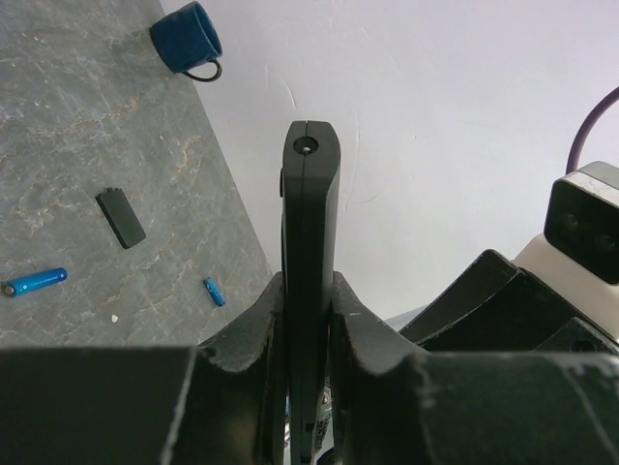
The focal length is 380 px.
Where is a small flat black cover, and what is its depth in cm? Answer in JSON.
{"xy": [121, 217], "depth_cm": 36.7}
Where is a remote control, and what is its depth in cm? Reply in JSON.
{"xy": [309, 194], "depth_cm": 7.8}
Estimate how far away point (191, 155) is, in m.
0.601
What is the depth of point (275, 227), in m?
0.803
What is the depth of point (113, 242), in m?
0.351
